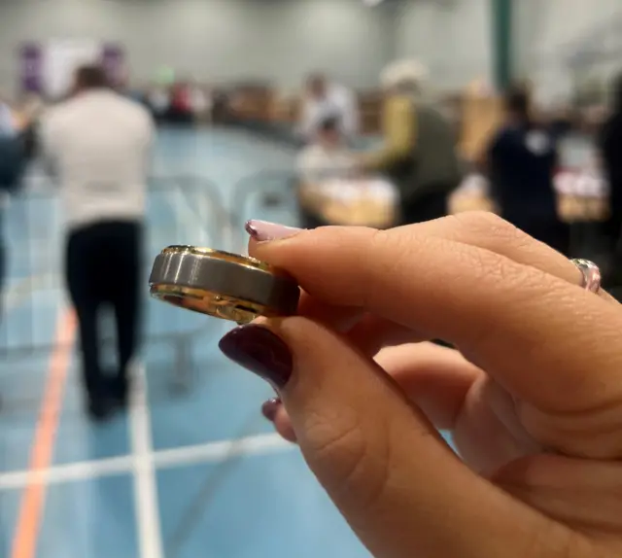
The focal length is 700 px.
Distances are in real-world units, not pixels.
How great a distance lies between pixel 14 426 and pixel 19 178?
9.79ft

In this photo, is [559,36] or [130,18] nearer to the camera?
[559,36]

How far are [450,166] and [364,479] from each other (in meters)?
3.69

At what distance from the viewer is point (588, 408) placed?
54 centimetres

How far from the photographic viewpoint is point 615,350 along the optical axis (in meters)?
0.53

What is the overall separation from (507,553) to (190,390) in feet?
10.8

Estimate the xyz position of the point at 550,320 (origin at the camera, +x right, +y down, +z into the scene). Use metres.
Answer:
(0.18, 0.03, 0.53)

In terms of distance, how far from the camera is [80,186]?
3068 mm

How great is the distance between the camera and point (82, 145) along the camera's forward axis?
3016 mm

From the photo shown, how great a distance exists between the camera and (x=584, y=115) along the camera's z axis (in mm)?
8375

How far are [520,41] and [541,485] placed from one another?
14133mm

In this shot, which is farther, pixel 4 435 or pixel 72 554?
pixel 4 435

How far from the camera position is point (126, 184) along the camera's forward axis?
3.14m

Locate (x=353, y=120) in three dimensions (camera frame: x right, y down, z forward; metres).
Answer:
(0.76, -2.87, 12.67)

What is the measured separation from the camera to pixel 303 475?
2.84m

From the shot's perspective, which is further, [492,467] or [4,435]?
[4,435]

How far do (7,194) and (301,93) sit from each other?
54.8ft

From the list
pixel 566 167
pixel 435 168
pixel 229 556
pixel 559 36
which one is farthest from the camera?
pixel 559 36

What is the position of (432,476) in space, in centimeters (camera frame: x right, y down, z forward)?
(9, 15, 54)

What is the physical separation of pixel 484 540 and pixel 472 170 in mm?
5653

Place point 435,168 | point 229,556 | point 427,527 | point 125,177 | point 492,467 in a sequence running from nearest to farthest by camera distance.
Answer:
point 427,527, point 492,467, point 229,556, point 125,177, point 435,168

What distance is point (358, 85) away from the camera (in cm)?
2212

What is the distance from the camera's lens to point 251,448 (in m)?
3.08
